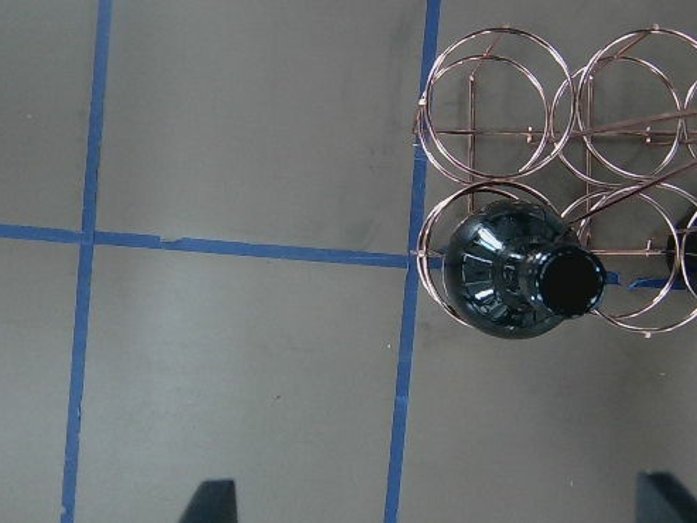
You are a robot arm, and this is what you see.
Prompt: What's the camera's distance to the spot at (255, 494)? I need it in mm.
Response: 503

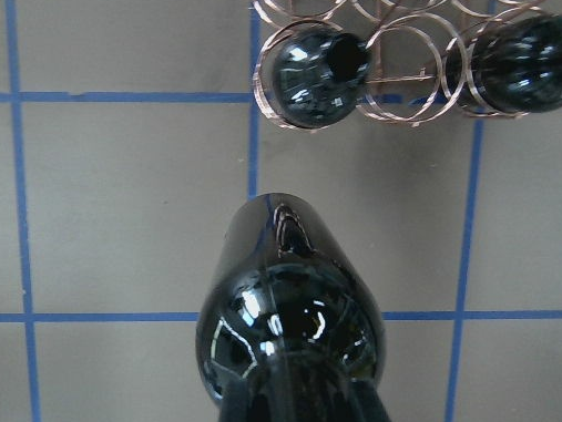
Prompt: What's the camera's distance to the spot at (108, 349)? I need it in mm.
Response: 568

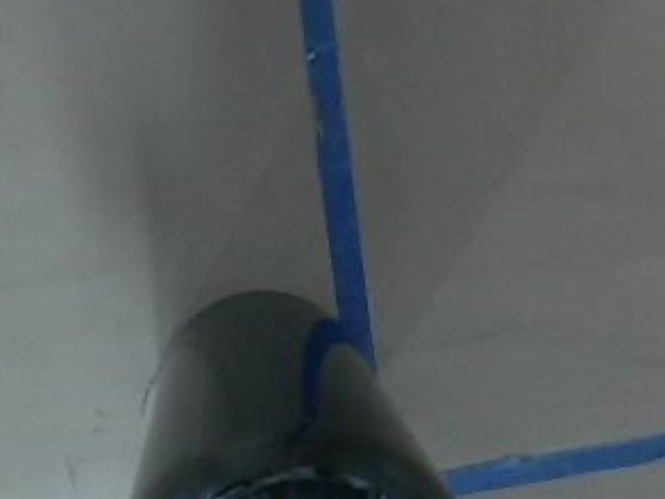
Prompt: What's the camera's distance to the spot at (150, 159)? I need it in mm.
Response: 322

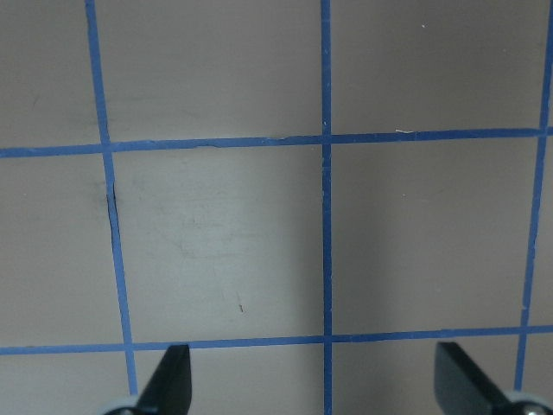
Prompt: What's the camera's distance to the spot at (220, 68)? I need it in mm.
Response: 422

